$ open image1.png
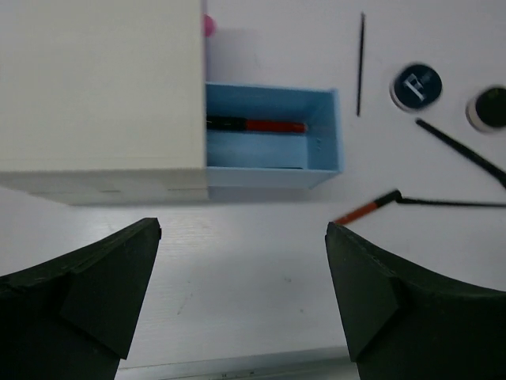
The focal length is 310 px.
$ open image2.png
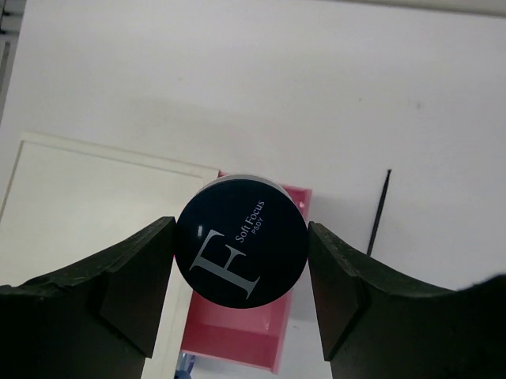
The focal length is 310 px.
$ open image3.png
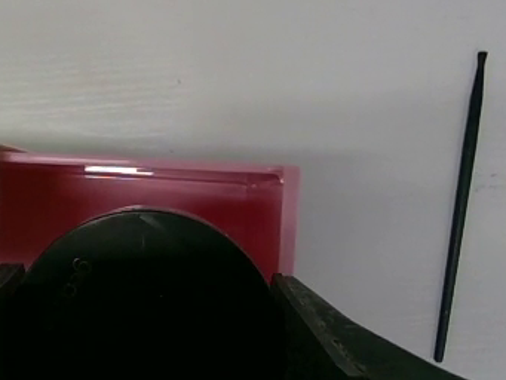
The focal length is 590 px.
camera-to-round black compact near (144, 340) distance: 5.1in
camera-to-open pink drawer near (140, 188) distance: 11.7in
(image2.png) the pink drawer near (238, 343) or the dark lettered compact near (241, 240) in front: The dark lettered compact
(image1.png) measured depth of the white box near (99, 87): 8.9in
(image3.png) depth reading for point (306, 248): 12.4in
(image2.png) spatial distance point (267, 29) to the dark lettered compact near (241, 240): 15.7in
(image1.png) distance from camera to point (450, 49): 18.3in
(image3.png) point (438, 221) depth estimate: 12.8in
